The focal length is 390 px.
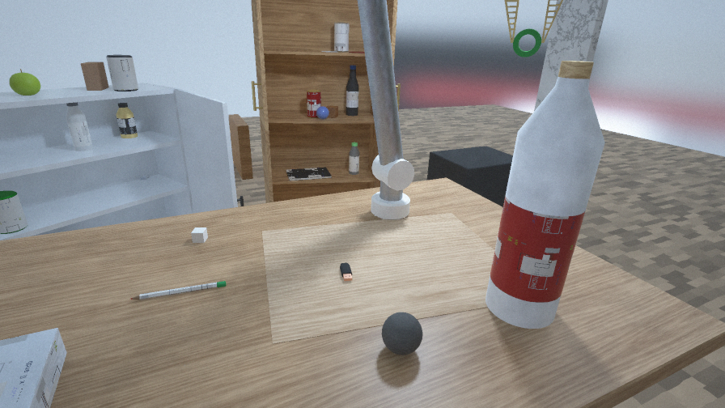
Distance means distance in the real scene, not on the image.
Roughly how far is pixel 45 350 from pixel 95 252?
27.1 cm

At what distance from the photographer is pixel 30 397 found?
330 mm

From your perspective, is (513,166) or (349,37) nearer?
(513,166)

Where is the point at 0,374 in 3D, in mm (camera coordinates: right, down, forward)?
(-329, 155, 350)

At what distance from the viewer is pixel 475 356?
43.7 centimetres

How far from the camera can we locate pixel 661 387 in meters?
1.168

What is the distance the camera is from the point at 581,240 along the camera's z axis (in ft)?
6.668

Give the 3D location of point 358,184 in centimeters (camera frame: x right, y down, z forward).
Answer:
(-2.0, -10.4, 211.4)

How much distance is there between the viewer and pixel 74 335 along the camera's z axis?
44.7cm

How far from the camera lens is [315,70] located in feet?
6.056

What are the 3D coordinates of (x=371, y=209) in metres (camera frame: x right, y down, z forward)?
(0.019, 0.011, 0.773)

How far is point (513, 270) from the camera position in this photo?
1.522 feet

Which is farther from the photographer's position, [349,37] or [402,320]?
[349,37]

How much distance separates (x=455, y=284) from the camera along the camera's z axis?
1.846ft

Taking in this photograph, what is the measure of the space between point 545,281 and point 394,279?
20.6 centimetres

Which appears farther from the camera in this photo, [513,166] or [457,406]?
[513,166]

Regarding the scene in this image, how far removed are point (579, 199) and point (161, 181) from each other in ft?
5.063

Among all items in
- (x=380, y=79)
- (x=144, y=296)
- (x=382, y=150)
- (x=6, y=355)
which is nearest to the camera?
(x=6, y=355)

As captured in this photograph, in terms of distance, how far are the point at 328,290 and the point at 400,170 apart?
0.281 metres

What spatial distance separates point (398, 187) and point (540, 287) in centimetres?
33.6

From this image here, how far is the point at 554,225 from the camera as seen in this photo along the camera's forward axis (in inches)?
16.69

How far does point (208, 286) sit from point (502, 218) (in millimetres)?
401

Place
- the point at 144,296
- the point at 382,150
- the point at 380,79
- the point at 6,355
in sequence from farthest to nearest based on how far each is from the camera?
1. the point at 382,150
2. the point at 380,79
3. the point at 144,296
4. the point at 6,355
